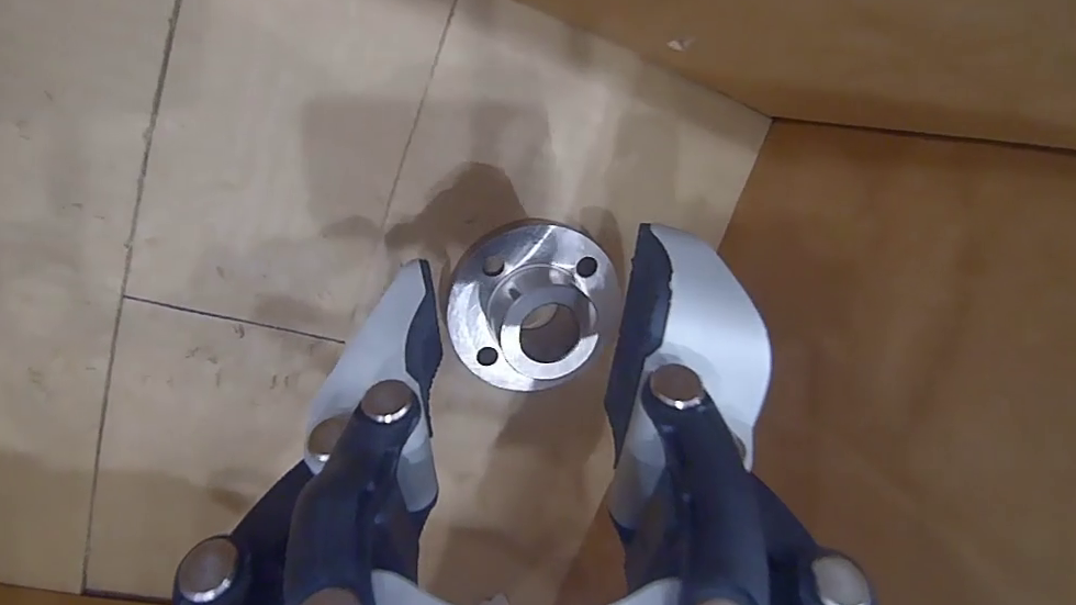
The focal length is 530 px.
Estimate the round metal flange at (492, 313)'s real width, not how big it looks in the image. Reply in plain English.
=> Measured across, the round metal flange at (492, 313) comes to 5.5 centimetres.
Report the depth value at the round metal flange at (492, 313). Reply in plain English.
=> The range from the camera to the round metal flange at (492, 313) is 16.0 centimetres.
